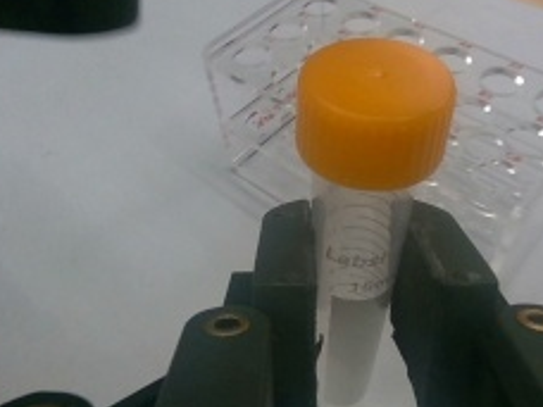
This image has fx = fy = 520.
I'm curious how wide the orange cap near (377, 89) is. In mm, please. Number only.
19

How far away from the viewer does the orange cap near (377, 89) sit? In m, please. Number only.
0.065

